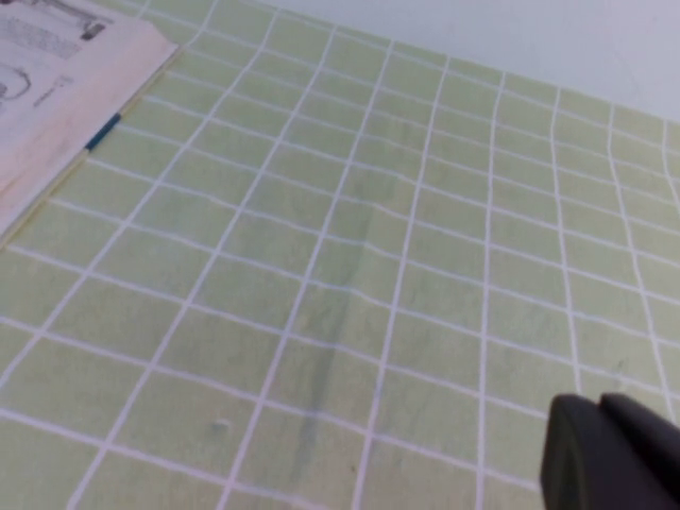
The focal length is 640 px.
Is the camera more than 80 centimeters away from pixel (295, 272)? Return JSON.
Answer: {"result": false}
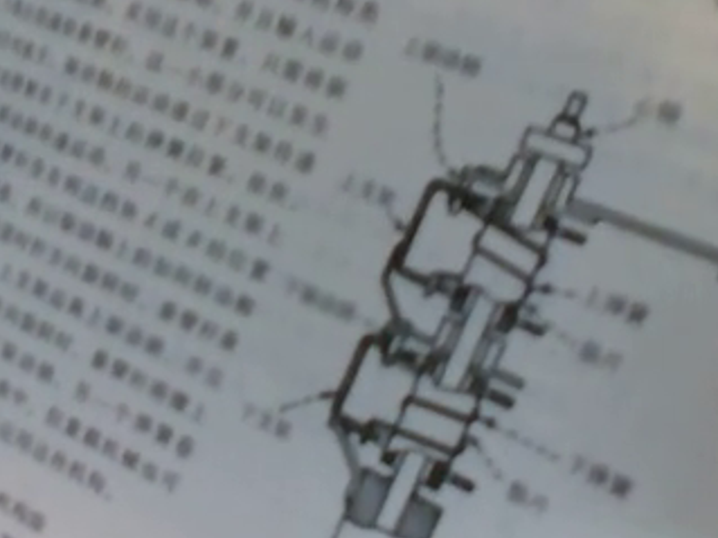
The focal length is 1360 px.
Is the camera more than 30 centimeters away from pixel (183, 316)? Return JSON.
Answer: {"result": false}
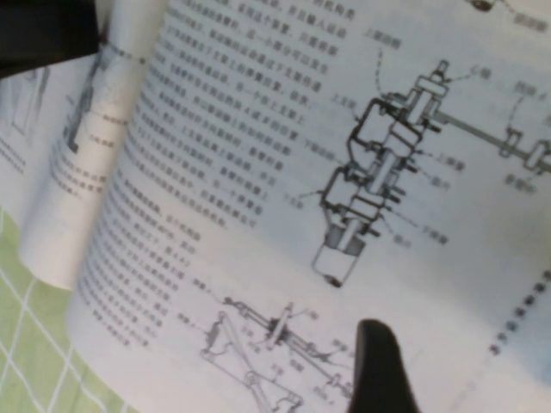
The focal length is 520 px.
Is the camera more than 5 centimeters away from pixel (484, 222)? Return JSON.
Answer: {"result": true}
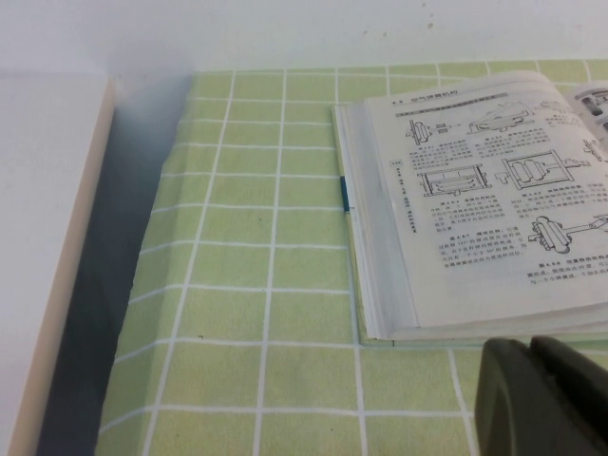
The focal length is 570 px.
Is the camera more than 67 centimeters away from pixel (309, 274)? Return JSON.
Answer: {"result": false}
